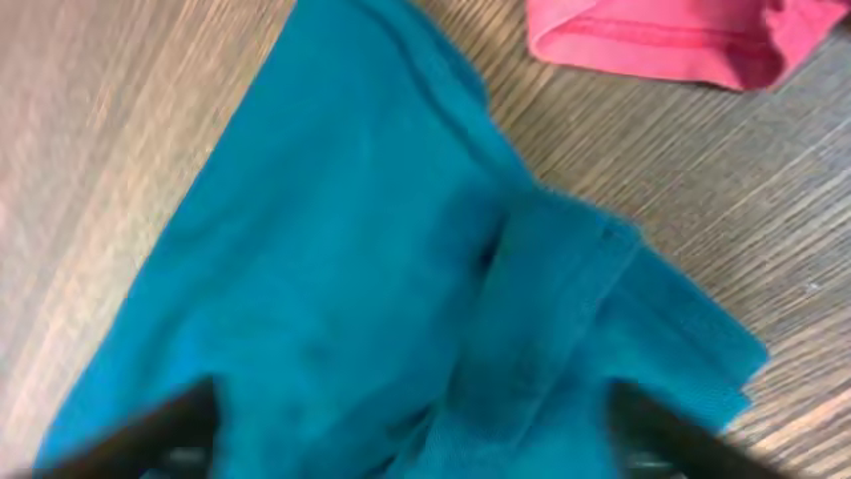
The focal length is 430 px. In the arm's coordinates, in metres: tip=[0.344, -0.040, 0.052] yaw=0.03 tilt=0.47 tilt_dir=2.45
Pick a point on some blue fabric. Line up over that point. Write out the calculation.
Blue fabric: at (412, 304)
Where the gripper would land: (477, 326)
Error right in the image: about -0.026 m
Error up in the image: about 0.003 m
Image right, in the arm's axes = (cos(yaw), sin(yaw)) = (cos(0.03), sin(0.03)) = (1.000, 0.030)
Image up, in the arm's axes = (-sin(yaw), cos(yaw)) = (-0.030, 1.000)
Move = error right * image right + error up * image up = -0.026 * (1.000, 0.030) + 0.003 * (-0.030, 1.000) = (-0.026, 0.002) m
Target = tip + move = (0.344, -0.040) + (-0.026, 0.002) = (0.318, -0.038) m
Distance to move = sqrt((-0.026)^2 + 0.002^2) = 0.026 m
Lined up before moving (within 0.02 m)? 0.026 >= 0.02, so no
